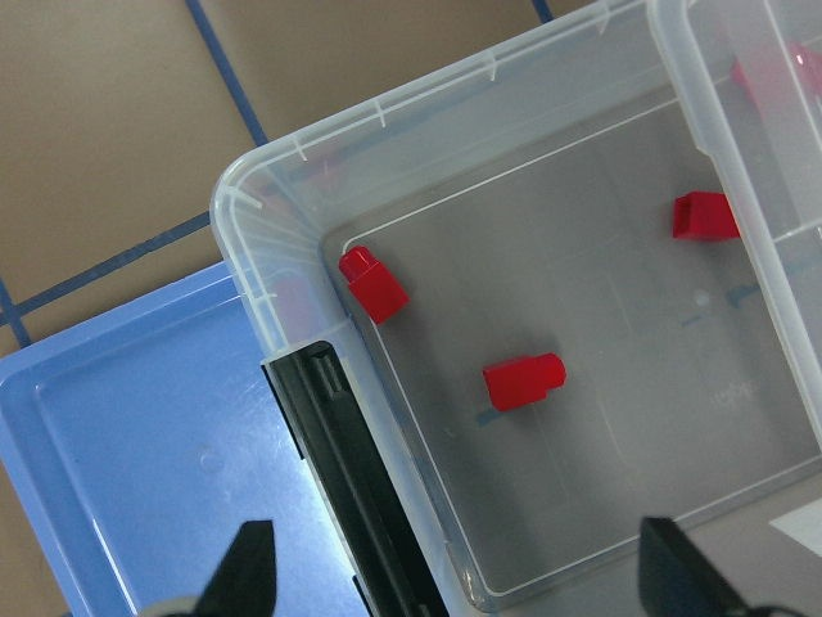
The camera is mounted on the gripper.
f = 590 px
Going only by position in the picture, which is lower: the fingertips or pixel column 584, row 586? pixel column 584, row 586
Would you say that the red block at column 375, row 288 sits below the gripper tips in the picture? no
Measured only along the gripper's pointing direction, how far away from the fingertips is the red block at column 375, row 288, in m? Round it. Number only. 0.28
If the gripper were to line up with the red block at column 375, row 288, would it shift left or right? left
